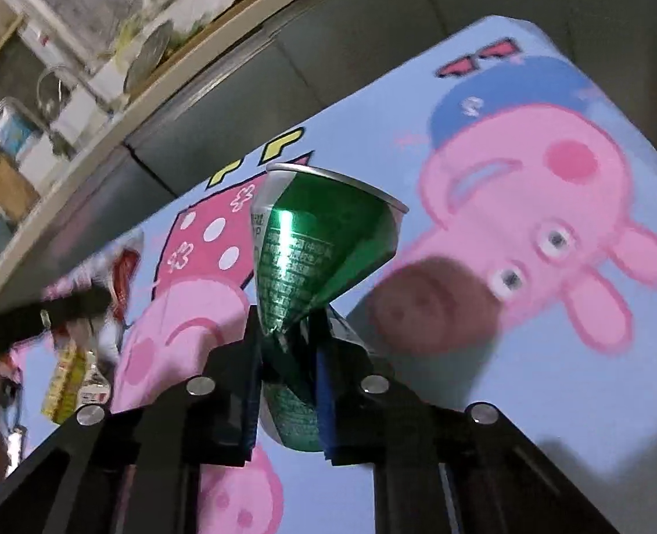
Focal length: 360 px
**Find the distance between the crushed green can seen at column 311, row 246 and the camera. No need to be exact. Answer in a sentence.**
The crushed green can seen at column 311, row 246 sits 0.10 metres from the camera.

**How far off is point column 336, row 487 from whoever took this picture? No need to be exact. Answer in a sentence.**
By my estimate, point column 336, row 487 is 0.15 metres from the camera.

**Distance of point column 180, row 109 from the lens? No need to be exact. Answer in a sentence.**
Along the camera's viewing axis, point column 180, row 109 is 0.63 metres out.

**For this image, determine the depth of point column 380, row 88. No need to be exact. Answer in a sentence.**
The z-distance from the camera to point column 380, row 88 is 0.31 metres.

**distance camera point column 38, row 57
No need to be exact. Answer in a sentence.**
The range from the camera to point column 38, row 57 is 0.82 metres.

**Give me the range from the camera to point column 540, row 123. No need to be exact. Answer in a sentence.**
The camera is separated from point column 540, row 123 by 0.19 metres.

